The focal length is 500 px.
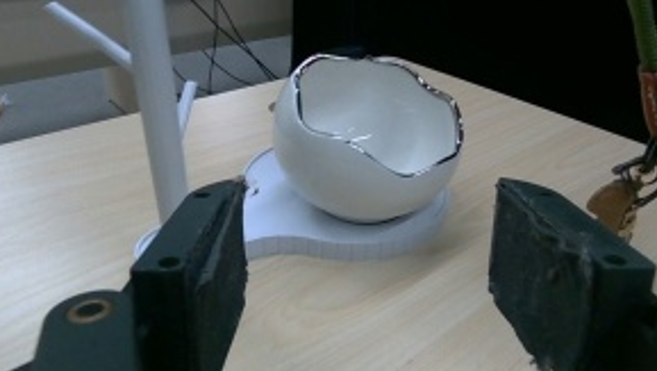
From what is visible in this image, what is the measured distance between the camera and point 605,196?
0.26 m

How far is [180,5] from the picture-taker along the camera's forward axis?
5.396ft

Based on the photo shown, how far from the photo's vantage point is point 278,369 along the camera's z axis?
0.868ft

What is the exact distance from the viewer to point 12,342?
0.891ft

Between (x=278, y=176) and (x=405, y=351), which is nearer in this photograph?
(x=405, y=351)

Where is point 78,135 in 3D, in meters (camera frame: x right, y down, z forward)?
(-0.248, -0.050, 0.489)

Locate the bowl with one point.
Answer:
(367, 139)

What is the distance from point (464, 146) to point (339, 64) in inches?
7.91

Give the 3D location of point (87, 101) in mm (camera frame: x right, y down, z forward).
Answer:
(-1060, -371, 2166)

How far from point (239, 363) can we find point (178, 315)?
21.3 cm

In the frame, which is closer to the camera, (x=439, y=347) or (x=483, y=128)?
(x=439, y=347)

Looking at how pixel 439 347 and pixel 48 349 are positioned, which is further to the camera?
pixel 439 347

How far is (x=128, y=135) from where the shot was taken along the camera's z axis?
0.49m

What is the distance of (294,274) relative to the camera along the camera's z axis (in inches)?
12.93

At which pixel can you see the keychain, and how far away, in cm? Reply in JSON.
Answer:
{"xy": [639, 10], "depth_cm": 22.2}

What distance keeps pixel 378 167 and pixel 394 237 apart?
0.07m

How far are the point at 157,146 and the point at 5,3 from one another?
1.41 metres

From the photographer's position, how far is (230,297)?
0.299ft

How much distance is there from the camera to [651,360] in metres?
0.07
